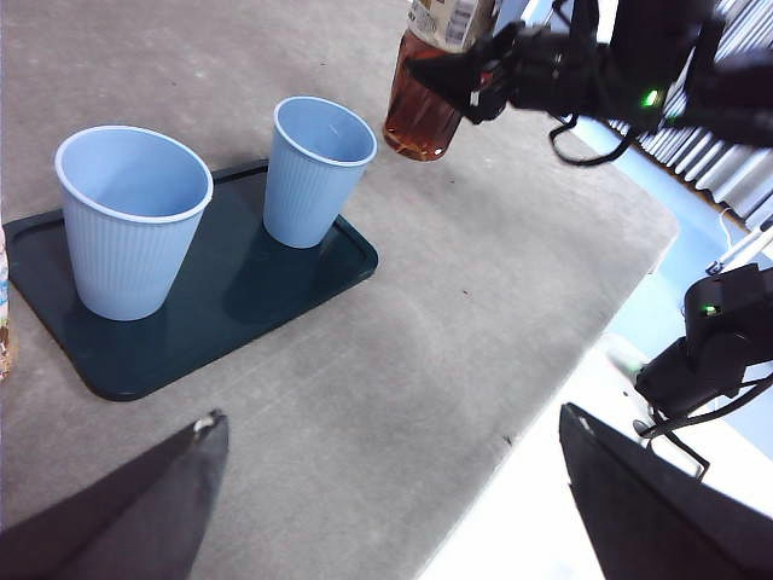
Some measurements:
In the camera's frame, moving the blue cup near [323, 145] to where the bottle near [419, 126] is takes 3.5 inches right, 2.2 inches up and 5.3 inches forward.
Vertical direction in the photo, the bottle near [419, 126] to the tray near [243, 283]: down.
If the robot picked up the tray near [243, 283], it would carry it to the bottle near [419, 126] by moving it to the right in the frame.
